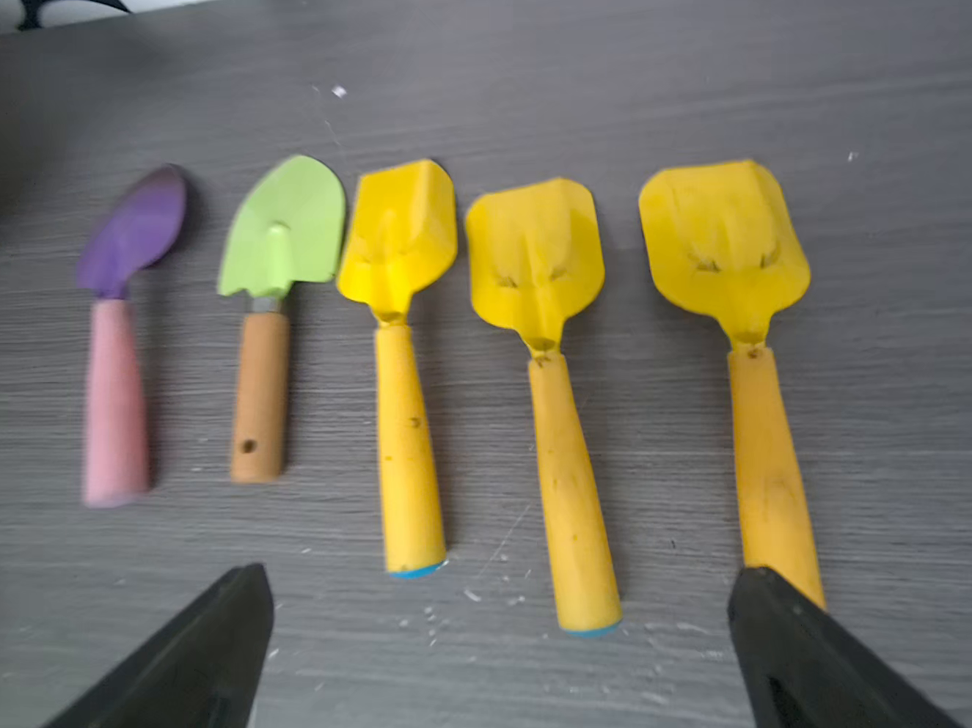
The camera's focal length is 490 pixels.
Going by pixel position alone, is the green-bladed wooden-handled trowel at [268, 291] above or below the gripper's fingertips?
Above.
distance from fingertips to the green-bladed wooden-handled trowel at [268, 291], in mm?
About 236 millimeters.
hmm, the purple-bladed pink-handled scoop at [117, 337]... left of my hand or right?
Left.
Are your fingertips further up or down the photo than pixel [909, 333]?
Down.
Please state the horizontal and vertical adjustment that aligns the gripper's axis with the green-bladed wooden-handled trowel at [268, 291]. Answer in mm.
141 millimeters to the left, 28 millimeters down.
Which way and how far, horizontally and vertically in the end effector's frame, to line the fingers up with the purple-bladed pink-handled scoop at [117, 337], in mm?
222 millimeters to the left, 47 millimeters down.
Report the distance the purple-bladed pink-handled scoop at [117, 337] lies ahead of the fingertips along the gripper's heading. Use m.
About 0.17 meters.
